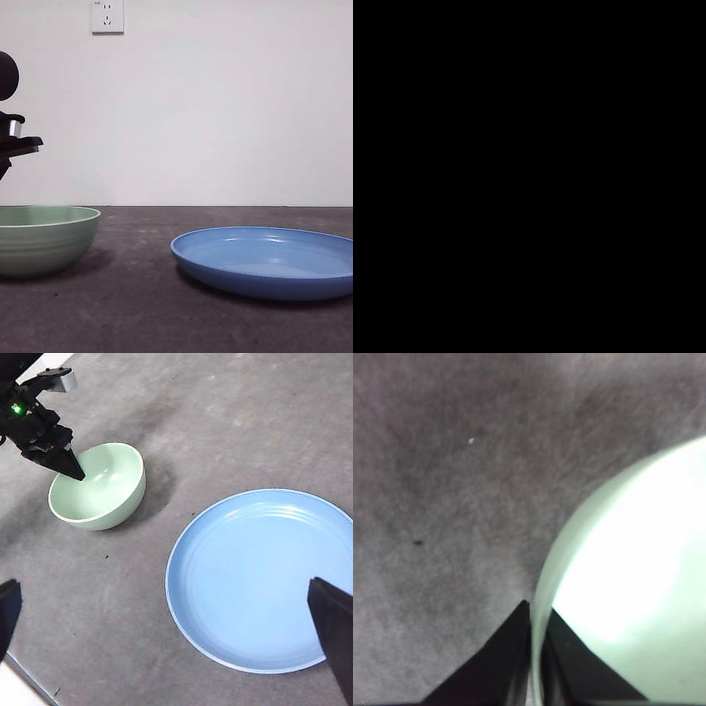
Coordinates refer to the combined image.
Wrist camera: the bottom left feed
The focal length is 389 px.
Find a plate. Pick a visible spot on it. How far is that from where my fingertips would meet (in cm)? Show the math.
Where the fingertips would meet: at (167, 591), depth ≈ 12.3 cm
Plate: at (272, 581), depth ≈ 39.4 cm
Forward = object depth - fingertip depth = 39.4 - 12.3 = 27.1 cm
Right of the fingertips ≈ 10.8 cm
Down from the fingertips ≈ 5.5 cm
Distance = sqrt(forward^2 + right^2 + down^2) = sqrt(27.1^2 + 10.8^2 + 5.5^2) = 29.7 cm
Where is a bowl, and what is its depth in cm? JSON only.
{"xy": [107, 494], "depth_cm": 56.1}
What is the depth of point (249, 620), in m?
0.376
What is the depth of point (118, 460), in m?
0.565
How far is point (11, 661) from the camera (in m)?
0.444
